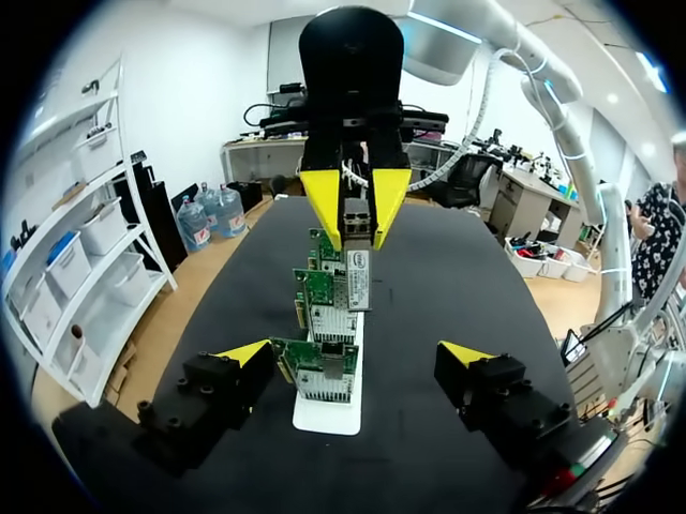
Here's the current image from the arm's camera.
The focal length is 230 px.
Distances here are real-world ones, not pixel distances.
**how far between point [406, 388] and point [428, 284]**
~21.5 cm

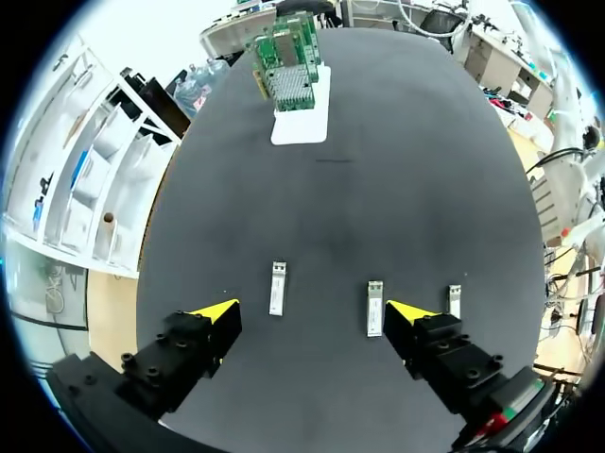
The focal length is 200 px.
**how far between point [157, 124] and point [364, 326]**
~175.4 cm

